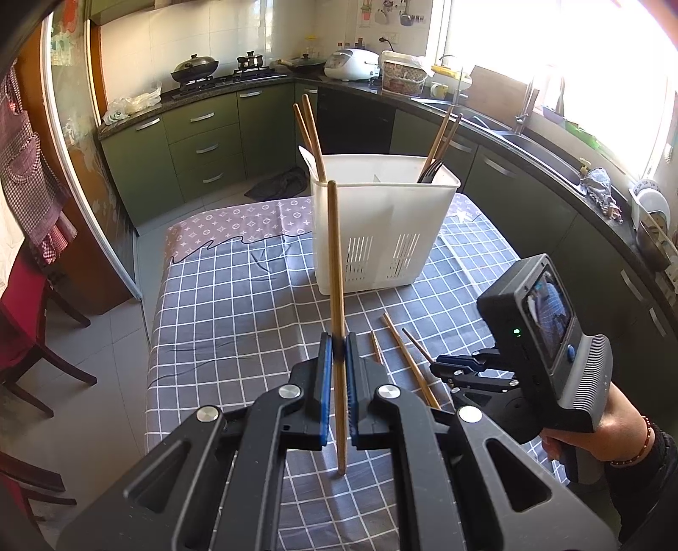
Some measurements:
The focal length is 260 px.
Report the point-to-point distance between the white utensil caddy at 380,229 and the wooden chopstick at 335,262.
a: 268 millimeters
b: 505 millimeters
c: 142 millimeters
=> c
The white utensil caddy at 380,229 — depth?
a: 120 millimeters
b: 523 millimeters
c: 251 millimeters
d: 58 millimeters
=> c
Judging by depth only, is the surface at 369,160 nearer to the viewer than the wooden chopstick at 335,262?
a: No
b: Yes
=> a
From where this photo was taken, how far away is the surface at 437,117?
a: 366 millimeters
b: 781 millimeters
=> b
Distance from camera: which is greater, the surface at 245,300 or the surface at 282,68?
a: the surface at 245,300
b: the surface at 282,68
=> b
Say the depth of the surface at 234,156.
a: 1523 millimeters
b: 823 millimeters
c: 241 millimeters
d: 445 millimeters
=> a
Estimate how far from the lens the surface at 234,238 is.
a: 722 millimeters
b: 388 millimeters
=> b
Checking: how far is the surface at 168,116 from my camera right now?
a: 656 millimeters
b: 1041 millimeters
=> b
